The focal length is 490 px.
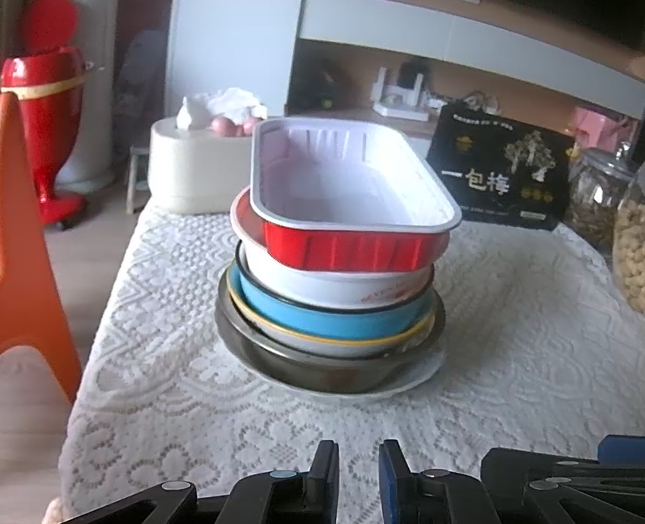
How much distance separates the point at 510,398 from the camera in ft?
1.249

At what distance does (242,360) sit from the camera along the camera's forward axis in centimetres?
32.3

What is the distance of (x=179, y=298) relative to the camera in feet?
1.463

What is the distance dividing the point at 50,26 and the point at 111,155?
0.586m

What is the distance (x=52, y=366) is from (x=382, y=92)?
1.834 meters

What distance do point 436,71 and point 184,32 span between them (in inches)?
45.43

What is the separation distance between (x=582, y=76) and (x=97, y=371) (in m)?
2.275

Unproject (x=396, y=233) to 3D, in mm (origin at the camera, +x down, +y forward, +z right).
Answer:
(-15, 255, 38)

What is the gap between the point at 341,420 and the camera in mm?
340

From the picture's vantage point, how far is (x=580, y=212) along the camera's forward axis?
0.708 m

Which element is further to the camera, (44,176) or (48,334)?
(44,176)

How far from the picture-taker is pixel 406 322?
31.8cm

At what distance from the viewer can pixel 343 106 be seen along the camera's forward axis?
203.6cm

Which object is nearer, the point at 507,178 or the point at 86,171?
the point at 507,178

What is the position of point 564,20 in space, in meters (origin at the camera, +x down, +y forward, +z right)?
(-1.170, 1.889, 1.082)

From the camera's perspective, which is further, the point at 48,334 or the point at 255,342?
the point at 48,334

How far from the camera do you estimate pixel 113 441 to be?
0.292 m
